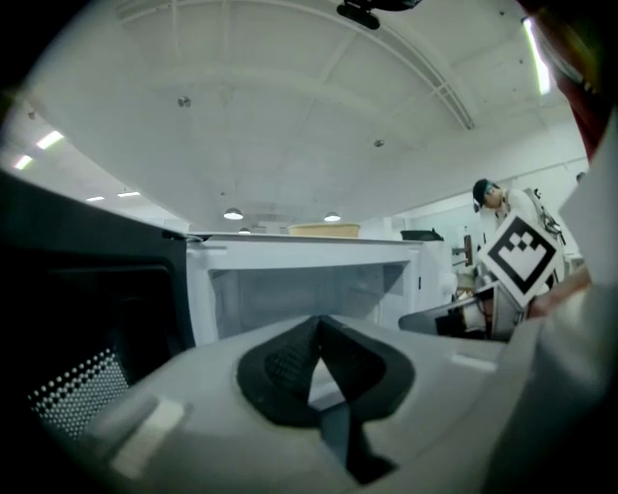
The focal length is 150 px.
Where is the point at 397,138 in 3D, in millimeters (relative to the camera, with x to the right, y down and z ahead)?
(1803, -2315, 2506)

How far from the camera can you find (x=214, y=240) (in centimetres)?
11.1

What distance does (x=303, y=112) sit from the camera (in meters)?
2.03

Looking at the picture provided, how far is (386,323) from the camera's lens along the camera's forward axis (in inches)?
10.35

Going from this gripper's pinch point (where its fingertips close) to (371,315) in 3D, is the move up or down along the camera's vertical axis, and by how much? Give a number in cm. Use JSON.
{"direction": "down", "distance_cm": 11.1}

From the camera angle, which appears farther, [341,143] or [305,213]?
[305,213]

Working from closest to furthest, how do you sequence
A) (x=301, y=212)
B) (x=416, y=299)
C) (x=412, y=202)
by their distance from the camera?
(x=416, y=299) → (x=412, y=202) → (x=301, y=212)

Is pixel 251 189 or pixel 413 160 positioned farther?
pixel 251 189

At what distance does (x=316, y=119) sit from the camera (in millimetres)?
2179

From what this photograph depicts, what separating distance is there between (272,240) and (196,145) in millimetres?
3782

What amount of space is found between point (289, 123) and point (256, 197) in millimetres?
2914

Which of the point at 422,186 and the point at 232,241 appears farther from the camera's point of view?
the point at 422,186

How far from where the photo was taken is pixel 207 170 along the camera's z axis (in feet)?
9.75

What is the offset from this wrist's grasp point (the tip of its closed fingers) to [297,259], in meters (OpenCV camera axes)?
(-0.024, -0.039, 0.028)

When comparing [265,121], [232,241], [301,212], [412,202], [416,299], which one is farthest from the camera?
[301,212]

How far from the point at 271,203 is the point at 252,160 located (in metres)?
2.13

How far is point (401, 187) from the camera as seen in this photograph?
10.399 ft

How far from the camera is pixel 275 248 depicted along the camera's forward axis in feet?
0.42

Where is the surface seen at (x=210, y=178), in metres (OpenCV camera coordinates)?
(-2.842, -1.810, 3.266)

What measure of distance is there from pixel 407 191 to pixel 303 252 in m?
3.88

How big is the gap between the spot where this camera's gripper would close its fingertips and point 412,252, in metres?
0.20

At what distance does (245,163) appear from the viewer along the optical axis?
3115 mm

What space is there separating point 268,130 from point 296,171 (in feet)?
4.55

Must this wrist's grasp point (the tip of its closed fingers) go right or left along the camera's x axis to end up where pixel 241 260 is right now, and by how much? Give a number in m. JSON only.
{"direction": "left", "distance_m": 0.071}

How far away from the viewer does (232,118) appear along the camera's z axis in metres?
1.91

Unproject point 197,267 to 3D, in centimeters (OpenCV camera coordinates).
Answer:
(-10.0, 2.0, 10.4)

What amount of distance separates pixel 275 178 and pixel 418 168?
3.68 m
